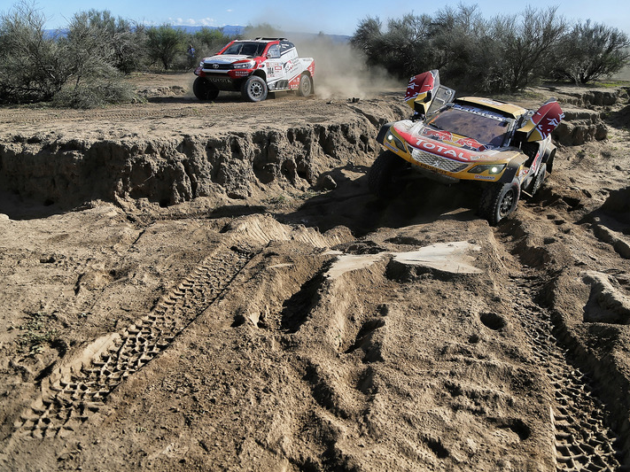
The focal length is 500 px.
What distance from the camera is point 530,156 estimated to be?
8030mm

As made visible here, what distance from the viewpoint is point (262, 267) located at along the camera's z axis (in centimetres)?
541

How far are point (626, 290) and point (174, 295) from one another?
4604mm

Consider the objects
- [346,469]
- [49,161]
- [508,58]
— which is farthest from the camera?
[508,58]

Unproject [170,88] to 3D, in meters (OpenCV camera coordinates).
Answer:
(-4.83, -4.96, 16.91)

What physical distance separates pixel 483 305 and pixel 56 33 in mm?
13238

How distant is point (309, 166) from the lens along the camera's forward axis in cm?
940

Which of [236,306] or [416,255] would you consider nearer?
[236,306]

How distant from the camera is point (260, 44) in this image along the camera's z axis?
13780 mm

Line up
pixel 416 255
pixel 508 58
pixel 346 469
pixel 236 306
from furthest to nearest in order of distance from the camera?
pixel 508 58
pixel 416 255
pixel 236 306
pixel 346 469

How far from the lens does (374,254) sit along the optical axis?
19.2 ft

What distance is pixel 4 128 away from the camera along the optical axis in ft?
27.8

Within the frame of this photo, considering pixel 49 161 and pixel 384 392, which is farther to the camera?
pixel 49 161

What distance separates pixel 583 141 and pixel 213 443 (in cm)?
1278

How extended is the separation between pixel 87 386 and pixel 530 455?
3080 millimetres

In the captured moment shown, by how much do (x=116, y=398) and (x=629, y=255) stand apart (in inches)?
247

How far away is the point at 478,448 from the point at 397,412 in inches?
21.8

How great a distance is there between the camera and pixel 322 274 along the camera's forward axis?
5.22m

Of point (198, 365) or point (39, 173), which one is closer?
point (198, 365)

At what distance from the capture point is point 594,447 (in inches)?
130

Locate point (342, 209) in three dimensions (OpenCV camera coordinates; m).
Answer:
(0.45, -0.44, 8.28)

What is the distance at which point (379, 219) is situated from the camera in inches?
315

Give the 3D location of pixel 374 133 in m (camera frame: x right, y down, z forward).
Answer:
(1.35, -2.34, 11.41)
